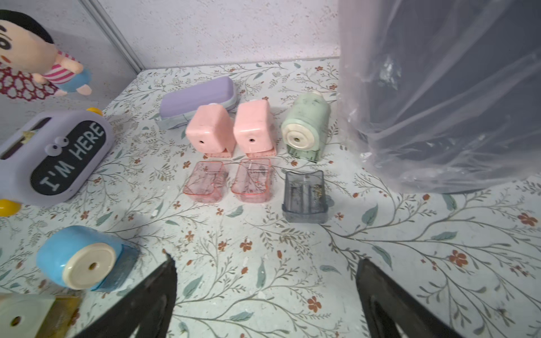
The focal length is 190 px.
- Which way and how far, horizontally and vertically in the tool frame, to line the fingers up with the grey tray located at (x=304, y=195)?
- It's 5.3 cm right and 7.7 cm down.
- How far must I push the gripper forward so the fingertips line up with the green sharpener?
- Estimated 17.7 cm.
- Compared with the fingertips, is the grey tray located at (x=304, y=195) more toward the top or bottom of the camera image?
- The grey tray located at (x=304, y=195) is closer to the top edge than the fingertips.
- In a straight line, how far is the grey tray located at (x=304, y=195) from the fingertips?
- The gap is 19.8 cm.
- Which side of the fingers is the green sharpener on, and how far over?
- Roughly 4.7 cm right.
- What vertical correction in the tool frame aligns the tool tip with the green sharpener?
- That's 1.9 cm up, gripper frame.
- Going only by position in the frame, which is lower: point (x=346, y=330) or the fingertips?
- Point (x=346, y=330) is lower in the frame.
